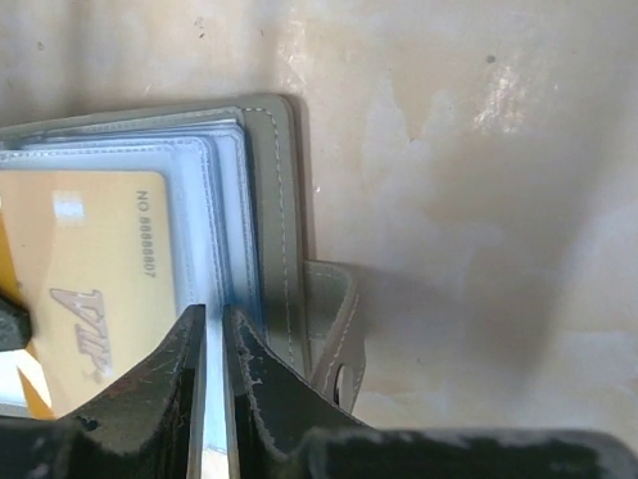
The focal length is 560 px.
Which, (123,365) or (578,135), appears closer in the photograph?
(578,135)

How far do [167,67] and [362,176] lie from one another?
63 millimetres

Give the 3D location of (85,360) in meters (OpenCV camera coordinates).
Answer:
(-0.069, 0.036, 0.156)

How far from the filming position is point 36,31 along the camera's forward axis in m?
0.168

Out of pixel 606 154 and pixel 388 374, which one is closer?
pixel 606 154

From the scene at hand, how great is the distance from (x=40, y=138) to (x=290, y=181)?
7.1 cm

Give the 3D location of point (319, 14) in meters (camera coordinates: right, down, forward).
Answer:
(0.000, -0.051, 0.126)

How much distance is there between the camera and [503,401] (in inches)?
5.07

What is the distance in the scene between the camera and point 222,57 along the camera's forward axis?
0.457ft

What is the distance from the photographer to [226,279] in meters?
0.141

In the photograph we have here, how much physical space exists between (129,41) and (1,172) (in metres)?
0.052

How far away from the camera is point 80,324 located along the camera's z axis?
153mm

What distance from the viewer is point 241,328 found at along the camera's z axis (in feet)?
0.401

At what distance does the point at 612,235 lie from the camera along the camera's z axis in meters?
0.112

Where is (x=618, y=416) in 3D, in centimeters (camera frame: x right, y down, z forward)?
(5.8, 3.5, 11.9)

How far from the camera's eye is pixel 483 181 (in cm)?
12.0

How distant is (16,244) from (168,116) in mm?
58

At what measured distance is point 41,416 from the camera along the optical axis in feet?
0.546

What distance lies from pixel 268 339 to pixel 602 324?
0.073m

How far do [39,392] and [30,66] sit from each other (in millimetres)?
107

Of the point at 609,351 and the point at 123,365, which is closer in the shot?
the point at 609,351
